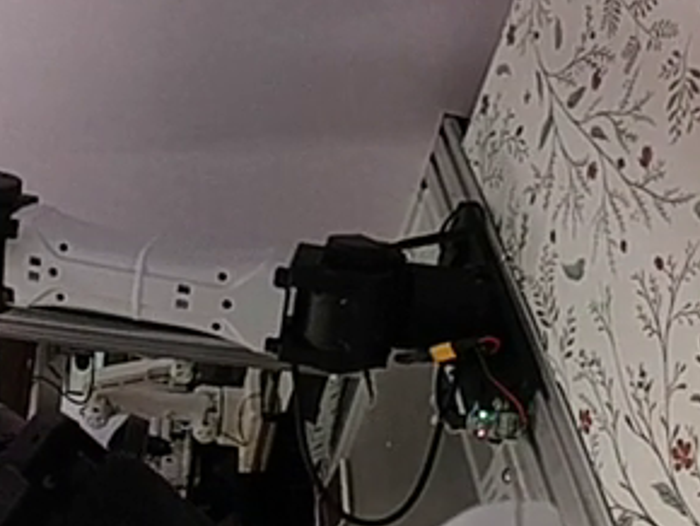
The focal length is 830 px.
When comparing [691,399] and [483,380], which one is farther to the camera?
[483,380]

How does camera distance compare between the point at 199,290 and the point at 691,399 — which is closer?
the point at 691,399

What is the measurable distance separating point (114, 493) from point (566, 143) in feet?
1.311

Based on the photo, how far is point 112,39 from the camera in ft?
2.173

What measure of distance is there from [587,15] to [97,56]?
1.341 feet

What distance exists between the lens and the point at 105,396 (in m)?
1.437

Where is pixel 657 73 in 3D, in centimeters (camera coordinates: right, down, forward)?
(16.3, -10.0, 40.9)

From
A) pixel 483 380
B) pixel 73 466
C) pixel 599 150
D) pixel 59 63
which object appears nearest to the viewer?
pixel 73 466

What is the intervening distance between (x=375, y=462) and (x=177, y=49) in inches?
17.31

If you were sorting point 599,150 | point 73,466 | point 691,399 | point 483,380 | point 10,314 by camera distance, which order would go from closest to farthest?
1. point 73,466
2. point 691,399
3. point 599,150
4. point 483,380
5. point 10,314

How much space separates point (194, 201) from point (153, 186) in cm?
4.2

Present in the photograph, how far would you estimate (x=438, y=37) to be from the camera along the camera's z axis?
690mm

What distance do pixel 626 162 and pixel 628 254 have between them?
0.052 m

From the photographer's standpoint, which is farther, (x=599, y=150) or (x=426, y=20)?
(x=426, y=20)

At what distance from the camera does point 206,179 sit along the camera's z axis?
2.487 feet

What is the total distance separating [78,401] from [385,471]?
83.6 centimetres

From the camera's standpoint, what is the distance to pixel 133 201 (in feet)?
2.499

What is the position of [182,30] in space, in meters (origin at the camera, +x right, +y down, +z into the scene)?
(-0.143, -0.193, 0.665)

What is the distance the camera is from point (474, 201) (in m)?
0.643

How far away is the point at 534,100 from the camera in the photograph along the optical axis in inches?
21.96

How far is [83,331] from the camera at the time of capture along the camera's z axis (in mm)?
822

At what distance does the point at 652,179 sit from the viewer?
404 millimetres

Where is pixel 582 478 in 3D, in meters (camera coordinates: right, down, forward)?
(0.128, 0.121, 0.437)
